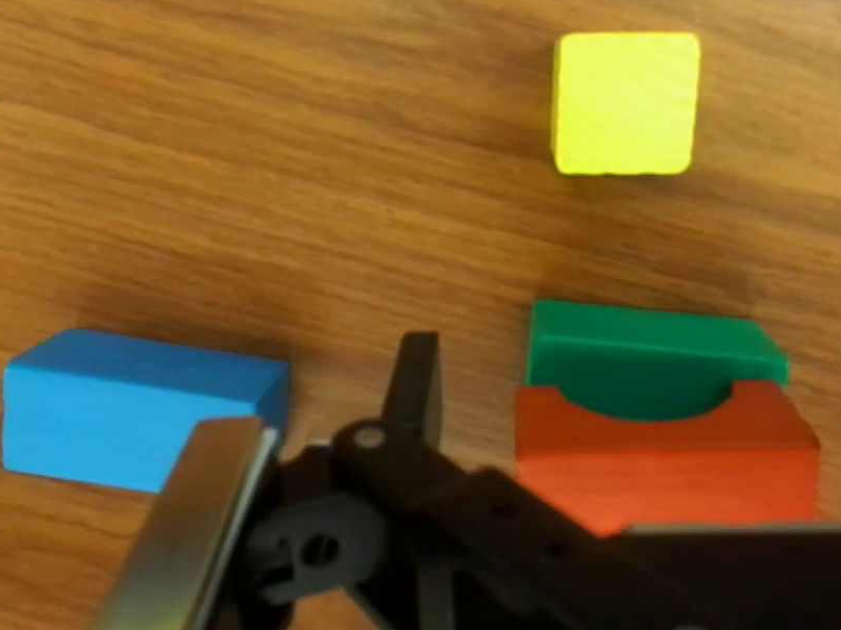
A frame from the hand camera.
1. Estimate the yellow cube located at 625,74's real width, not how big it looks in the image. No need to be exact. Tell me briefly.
The span of the yellow cube located at 625,74 from edge to edge is 30 mm.
